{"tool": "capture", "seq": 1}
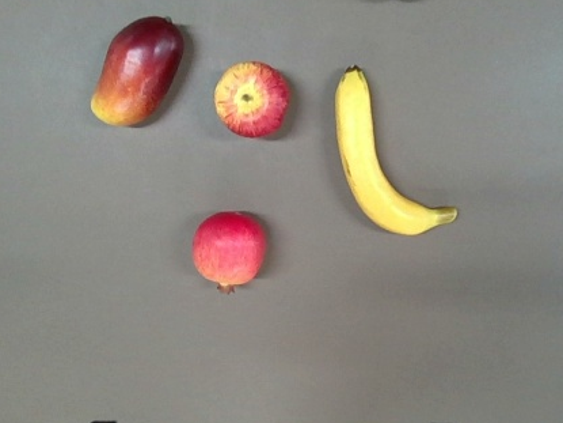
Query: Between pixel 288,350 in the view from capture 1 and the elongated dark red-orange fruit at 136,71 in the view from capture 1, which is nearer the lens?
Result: the elongated dark red-orange fruit at 136,71 in the view from capture 1
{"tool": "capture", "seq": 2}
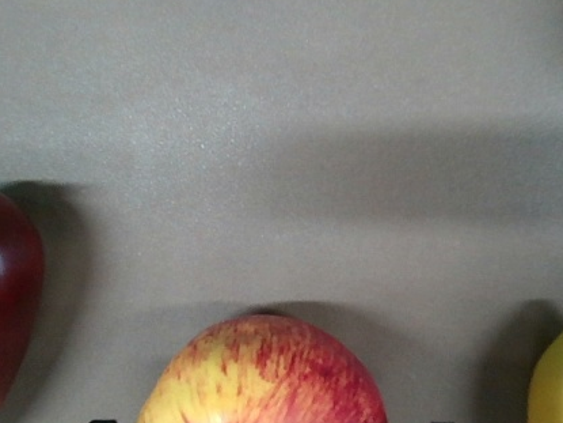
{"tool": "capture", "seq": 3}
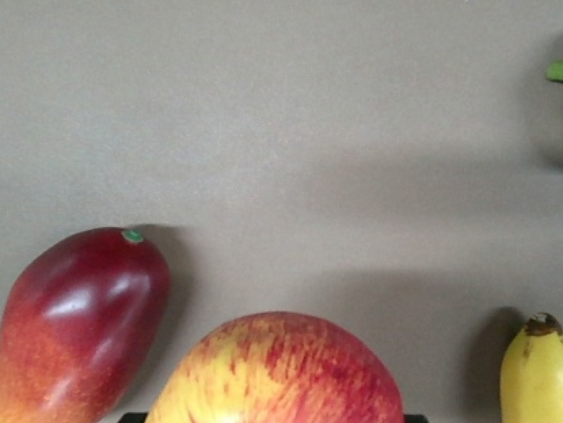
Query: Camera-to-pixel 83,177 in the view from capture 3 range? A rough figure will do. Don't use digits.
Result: twenty-eight centimetres
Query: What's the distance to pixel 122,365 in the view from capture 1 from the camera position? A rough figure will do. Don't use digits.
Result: sixty-four centimetres
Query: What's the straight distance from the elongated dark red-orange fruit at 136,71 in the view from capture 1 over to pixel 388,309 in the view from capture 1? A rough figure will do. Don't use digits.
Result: thirty-seven centimetres
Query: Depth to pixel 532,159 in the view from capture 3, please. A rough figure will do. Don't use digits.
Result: twenty-four centimetres
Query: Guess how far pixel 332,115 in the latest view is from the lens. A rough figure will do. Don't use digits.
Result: twenty-six centimetres
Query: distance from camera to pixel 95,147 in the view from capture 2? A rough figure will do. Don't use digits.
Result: nineteen centimetres
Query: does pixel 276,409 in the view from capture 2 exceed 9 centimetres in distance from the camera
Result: yes
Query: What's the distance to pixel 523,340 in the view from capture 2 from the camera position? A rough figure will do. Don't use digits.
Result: seventeen centimetres
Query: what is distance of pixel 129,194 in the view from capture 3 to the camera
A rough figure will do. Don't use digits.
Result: twenty-seven centimetres
